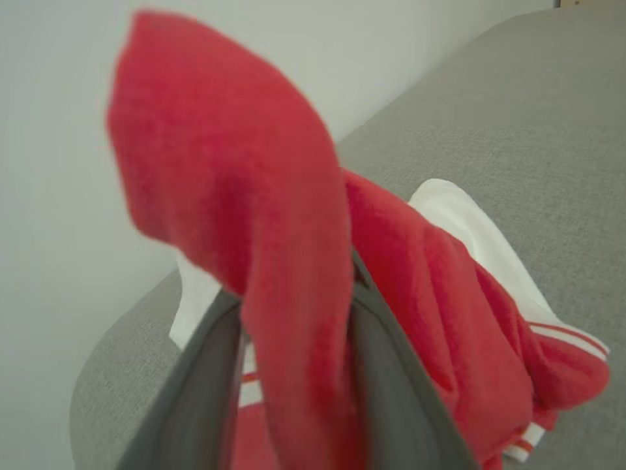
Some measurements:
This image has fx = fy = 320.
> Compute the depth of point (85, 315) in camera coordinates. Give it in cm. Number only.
34.0
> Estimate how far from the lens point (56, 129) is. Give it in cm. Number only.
24.6
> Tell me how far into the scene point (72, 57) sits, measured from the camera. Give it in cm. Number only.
24.6
